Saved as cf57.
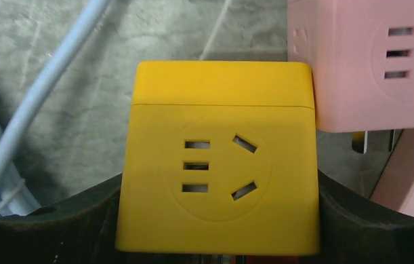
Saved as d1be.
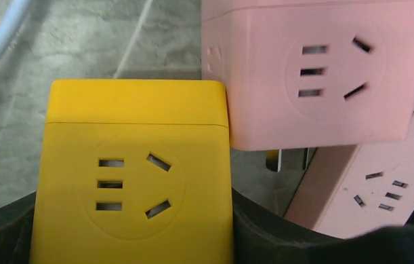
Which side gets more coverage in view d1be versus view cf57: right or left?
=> Right
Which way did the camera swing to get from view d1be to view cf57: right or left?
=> Left
